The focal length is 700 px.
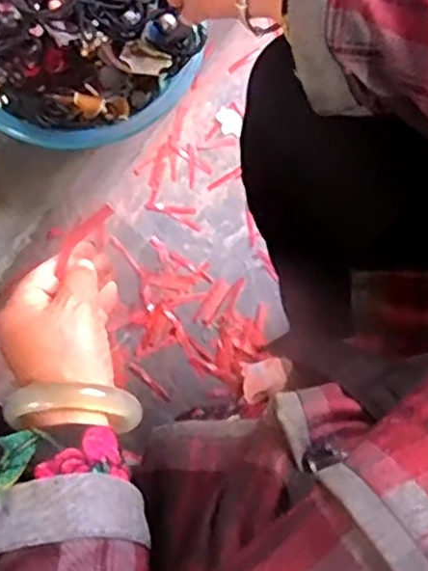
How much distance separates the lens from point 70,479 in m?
0.35

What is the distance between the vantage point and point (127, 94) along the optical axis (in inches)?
23.35

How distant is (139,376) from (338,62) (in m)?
0.49

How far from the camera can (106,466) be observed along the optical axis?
1.205ft

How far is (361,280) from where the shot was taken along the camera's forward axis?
454mm

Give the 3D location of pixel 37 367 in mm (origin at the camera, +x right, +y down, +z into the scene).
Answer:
(-97, 43, 380)

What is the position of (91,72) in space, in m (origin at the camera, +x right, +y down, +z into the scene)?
(-0.105, -0.182, 0.578)

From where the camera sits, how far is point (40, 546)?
335 mm

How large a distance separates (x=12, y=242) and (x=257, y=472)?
37.6 centimetres

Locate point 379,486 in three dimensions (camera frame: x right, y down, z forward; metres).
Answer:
(0.052, 0.063, 0.245)

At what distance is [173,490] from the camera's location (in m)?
0.41

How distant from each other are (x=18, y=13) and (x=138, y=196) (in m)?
0.33

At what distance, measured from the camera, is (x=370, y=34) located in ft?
1.25

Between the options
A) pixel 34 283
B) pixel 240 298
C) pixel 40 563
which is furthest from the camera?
pixel 240 298

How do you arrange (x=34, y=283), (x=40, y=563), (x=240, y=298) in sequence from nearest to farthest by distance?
(x=40, y=563)
(x=34, y=283)
(x=240, y=298)

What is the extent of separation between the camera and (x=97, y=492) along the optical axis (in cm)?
35.2

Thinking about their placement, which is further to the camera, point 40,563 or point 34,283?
point 34,283

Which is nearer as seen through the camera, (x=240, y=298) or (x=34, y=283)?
(x=34, y=283)

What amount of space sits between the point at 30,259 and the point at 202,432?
0.32m

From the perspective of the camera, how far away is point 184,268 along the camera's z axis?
2.717ft

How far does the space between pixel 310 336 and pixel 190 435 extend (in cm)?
14.9

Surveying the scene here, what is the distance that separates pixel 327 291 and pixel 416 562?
30.6cm
